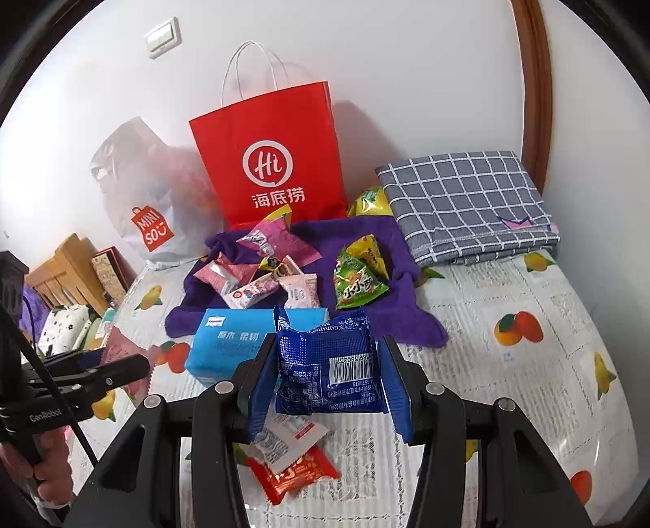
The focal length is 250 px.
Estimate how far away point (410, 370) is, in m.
0.086
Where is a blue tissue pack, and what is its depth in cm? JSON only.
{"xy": [228, 338], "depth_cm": 24.6}
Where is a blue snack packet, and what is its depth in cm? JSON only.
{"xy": [328, 365], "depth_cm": 10.2}
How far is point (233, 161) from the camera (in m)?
0.361
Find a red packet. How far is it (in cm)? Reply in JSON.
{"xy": [120, 347], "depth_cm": 15.1}
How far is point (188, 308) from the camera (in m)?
0.325
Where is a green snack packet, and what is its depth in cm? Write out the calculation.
Location: (357, 286)
Endpoints: (336, 298), (368, 267)
Size in the image = √((368 - 336)² + (298 - 267)²) = 45 px
True size ≈ 5.7 cm
Depth = focal length × true size / size in the image = 250 × 5.7 / 45 = 31.7 cm
